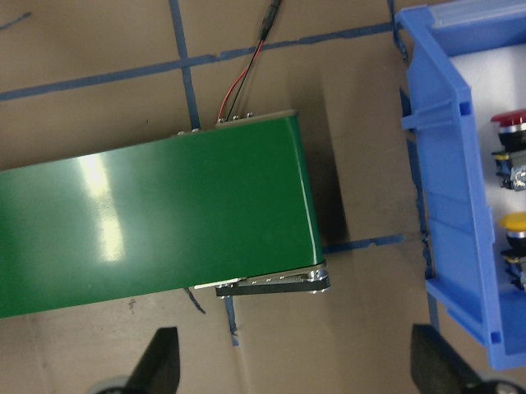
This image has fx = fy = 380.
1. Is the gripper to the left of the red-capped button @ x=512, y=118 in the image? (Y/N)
Y
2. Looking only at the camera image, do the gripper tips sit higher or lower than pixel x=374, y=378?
higher
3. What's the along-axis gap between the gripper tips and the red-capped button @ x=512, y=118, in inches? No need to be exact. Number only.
9
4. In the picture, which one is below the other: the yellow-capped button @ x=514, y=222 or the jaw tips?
the jaw tips
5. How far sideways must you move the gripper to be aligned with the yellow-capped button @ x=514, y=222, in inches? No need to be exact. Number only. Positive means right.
9
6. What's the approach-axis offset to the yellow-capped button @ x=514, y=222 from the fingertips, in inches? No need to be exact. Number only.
9
